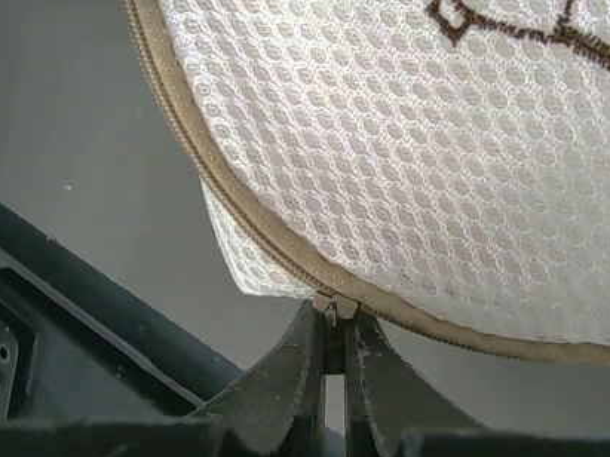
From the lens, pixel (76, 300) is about 305mm away.
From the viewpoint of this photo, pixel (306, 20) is 111mm away.
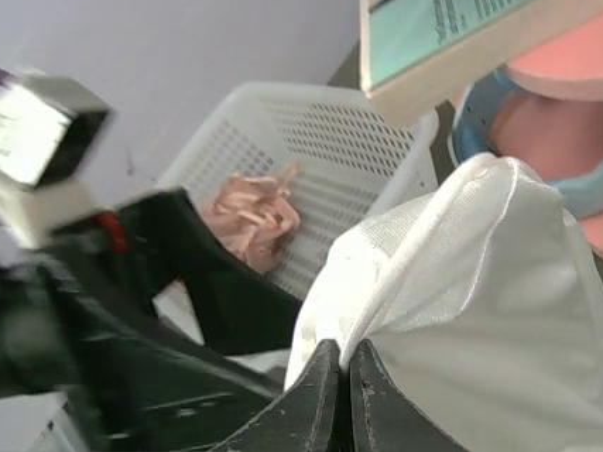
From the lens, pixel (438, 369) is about 141mm away.
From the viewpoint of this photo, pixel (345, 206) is 600mm away.
